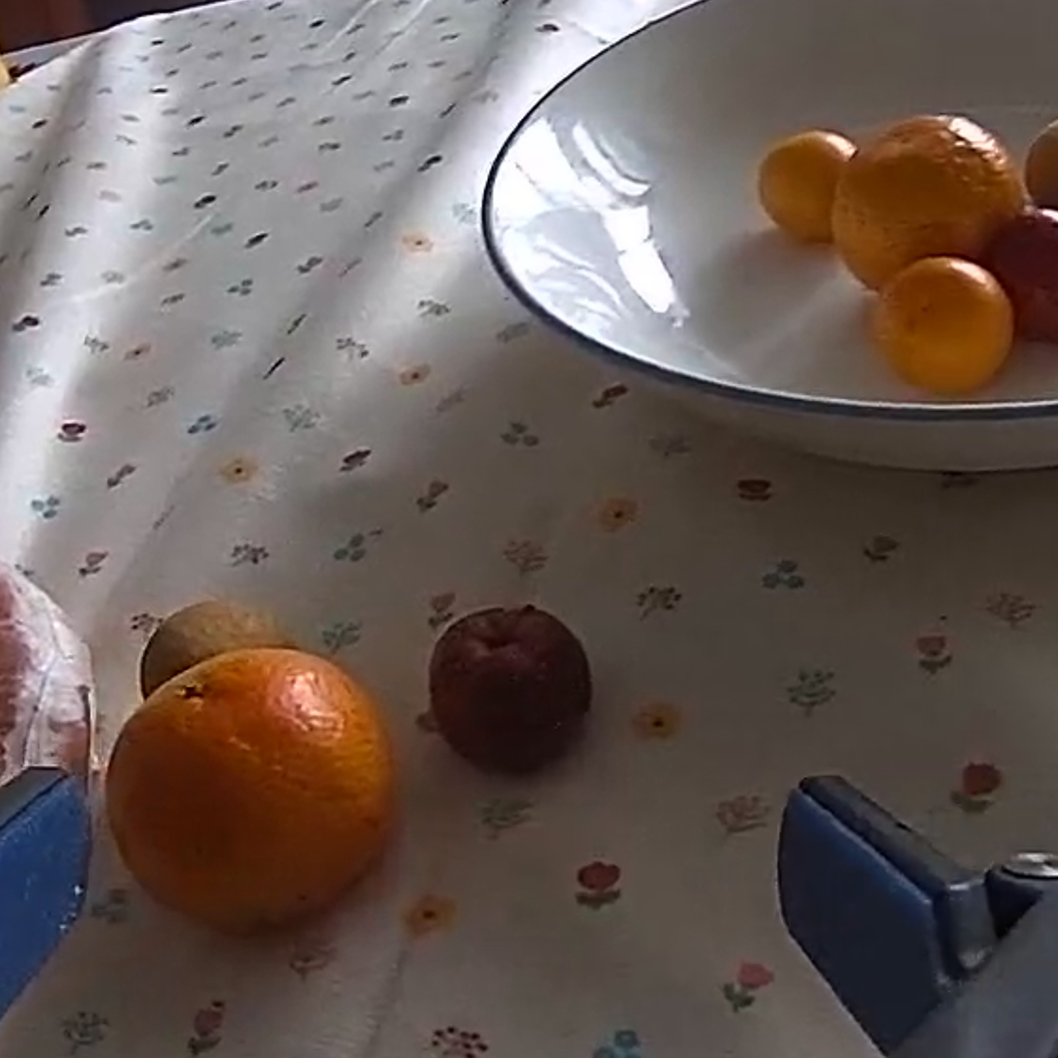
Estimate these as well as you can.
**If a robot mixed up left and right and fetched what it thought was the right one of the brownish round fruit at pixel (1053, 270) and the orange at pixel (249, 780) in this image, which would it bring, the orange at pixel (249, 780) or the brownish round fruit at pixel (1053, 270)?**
the orange

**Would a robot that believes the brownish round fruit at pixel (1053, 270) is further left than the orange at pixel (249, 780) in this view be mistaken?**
yes

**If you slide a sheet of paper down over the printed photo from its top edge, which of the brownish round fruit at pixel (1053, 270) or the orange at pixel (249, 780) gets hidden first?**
the brownish round fruit

